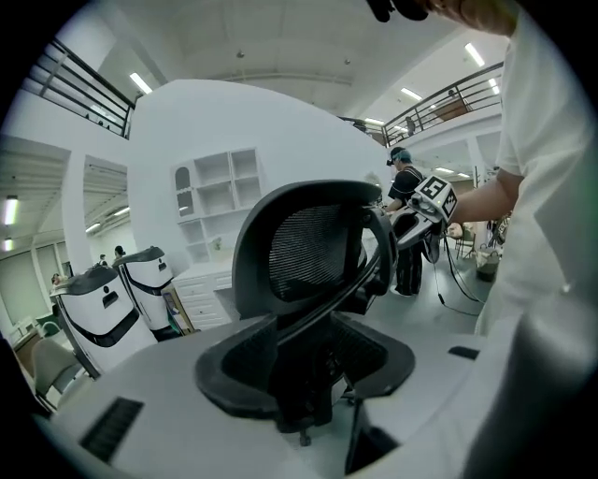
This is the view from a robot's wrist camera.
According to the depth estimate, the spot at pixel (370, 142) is 1.82 metres from the camera.
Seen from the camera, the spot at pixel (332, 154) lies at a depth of 1.69 metres.
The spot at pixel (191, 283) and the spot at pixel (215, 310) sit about 0.33 metres from each other.
